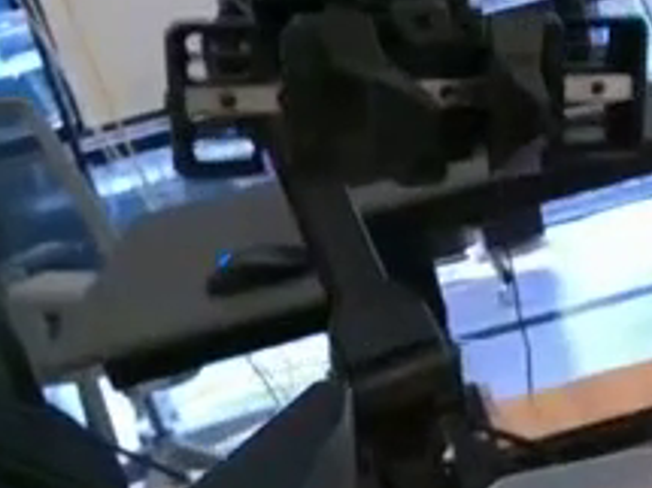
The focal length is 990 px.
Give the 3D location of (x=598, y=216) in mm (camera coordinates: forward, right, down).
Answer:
(3595, 1026, -103)

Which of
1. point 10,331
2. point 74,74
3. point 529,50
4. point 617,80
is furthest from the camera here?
point 74,74

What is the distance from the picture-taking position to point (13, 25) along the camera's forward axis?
3577mm

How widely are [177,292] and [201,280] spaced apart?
3.8 cm

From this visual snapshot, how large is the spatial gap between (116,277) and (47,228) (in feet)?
2.97

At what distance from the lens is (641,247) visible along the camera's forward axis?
130.03 inches

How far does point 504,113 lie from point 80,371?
0.86 m

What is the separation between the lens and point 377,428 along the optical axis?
2.185 feet

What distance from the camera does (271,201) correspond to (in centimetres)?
151.4

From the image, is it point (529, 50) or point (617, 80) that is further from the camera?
point (617, 80)

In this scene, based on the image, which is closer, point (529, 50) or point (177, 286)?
point (529, 50)

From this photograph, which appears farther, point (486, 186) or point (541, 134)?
point (486, 186)

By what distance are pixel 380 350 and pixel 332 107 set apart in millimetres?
314

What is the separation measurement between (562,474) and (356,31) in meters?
0.39

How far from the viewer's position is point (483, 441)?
702 mm

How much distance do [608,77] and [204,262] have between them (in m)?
0.96

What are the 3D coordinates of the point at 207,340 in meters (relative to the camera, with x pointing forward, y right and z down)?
(1.084, -0.124, 0.105)

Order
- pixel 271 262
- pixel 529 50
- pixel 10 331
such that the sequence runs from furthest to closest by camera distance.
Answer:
1. pixel 10 331
2. pixel 271 262
3. pixel 529 50

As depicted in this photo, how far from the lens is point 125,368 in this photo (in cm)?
109.3

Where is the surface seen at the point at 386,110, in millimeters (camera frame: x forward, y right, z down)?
(324, 21, -44)

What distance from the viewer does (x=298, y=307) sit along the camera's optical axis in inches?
42.11

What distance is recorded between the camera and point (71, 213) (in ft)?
7.59

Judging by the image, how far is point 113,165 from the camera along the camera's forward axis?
3.32 metres
